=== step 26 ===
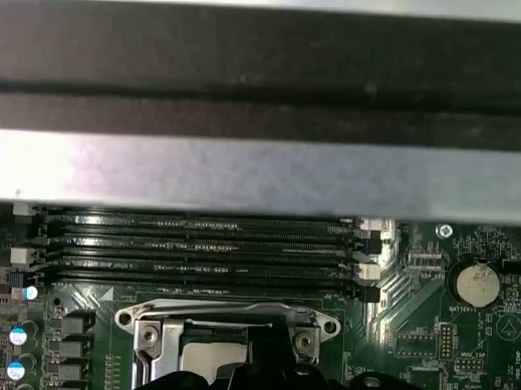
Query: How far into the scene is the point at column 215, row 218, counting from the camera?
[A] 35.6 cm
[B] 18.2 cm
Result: B
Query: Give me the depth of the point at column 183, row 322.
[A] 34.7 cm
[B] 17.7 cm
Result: B
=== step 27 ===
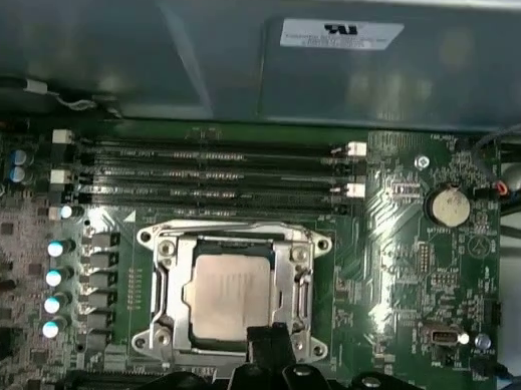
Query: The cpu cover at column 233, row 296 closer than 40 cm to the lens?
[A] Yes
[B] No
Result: A
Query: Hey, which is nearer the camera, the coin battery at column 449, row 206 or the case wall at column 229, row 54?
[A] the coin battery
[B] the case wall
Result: B
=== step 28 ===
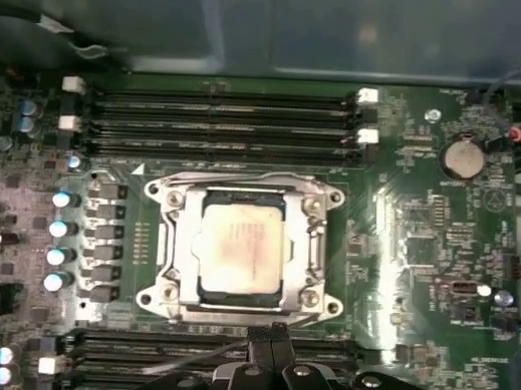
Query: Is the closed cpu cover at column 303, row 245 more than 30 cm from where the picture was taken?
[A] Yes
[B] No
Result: B
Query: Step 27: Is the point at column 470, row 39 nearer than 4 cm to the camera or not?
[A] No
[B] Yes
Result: A
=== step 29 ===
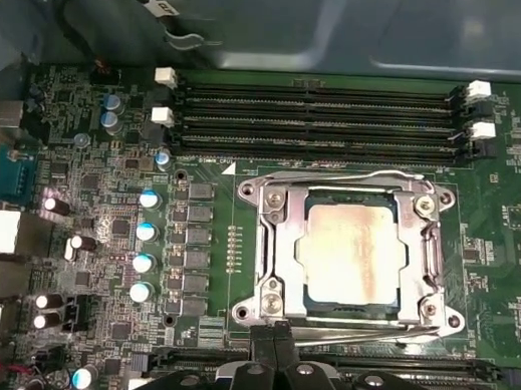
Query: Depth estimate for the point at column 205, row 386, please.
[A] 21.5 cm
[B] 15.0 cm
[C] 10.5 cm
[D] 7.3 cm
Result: C
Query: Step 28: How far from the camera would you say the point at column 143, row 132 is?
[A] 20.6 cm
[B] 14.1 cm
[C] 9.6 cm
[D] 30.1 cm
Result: A
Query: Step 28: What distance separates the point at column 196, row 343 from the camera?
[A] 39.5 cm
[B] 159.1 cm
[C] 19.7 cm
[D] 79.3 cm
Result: C
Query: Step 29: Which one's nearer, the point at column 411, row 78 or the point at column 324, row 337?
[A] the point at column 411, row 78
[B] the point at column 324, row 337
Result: B
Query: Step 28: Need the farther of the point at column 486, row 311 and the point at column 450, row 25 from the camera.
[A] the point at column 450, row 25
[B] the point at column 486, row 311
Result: B
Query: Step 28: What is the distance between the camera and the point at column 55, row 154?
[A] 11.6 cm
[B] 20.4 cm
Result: B
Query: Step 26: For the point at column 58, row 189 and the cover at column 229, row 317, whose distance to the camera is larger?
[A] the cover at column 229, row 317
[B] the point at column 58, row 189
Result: A
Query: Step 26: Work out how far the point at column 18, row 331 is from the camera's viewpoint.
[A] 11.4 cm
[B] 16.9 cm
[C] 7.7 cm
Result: B
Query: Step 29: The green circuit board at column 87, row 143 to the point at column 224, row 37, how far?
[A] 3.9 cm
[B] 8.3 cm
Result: B
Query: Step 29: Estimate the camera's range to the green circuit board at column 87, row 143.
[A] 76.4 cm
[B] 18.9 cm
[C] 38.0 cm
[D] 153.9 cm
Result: B
